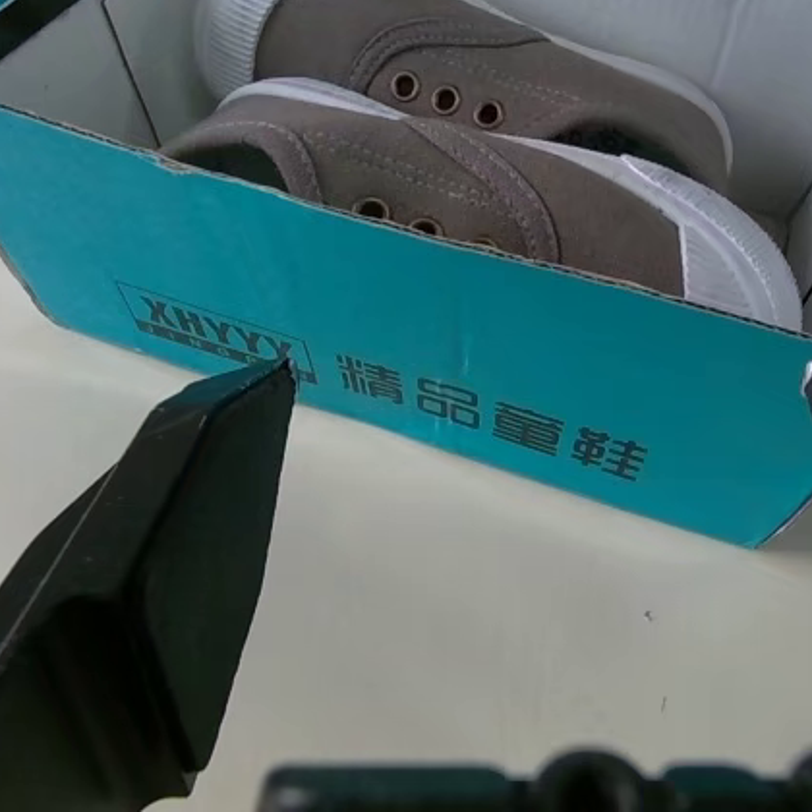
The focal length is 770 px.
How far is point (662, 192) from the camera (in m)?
0.177
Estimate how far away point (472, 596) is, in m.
0.181
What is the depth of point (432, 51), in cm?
21.5
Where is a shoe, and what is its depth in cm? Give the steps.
Location: (319, 8)
Endpoints: (200, 3), (707, 97)
Span in pixels = √((707 - 200)² + (97 - 3)²) = 516 px
Physical span ≈ 15.6 cm
Distance = focal length × physical span / span in pixels = 770 × 15.6 / 516 = 23.3 cm
